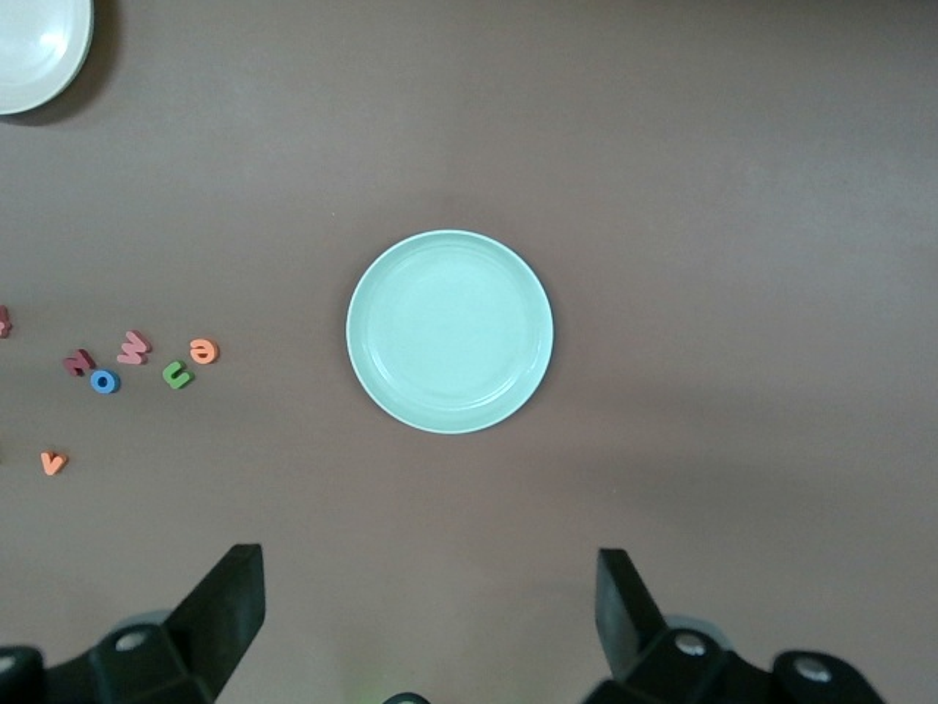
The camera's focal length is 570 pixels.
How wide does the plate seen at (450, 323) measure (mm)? About 199 mm, judging by the image.
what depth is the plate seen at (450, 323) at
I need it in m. Estimated at 0.564 m.
